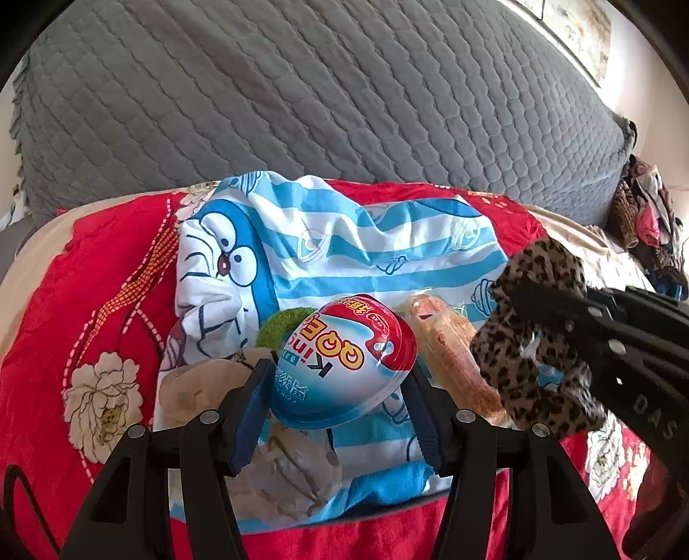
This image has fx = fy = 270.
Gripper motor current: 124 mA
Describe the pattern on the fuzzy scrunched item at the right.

It has a leopard print of dark spots on a brown background.

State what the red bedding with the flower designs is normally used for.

Covering a bed

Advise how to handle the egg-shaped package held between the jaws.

Grip it gently around its sides so that the shell isn't crushed or dropped.

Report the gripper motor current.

124 mA

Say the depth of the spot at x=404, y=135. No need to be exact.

17 inches.

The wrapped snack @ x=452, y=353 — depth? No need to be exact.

6 inches.

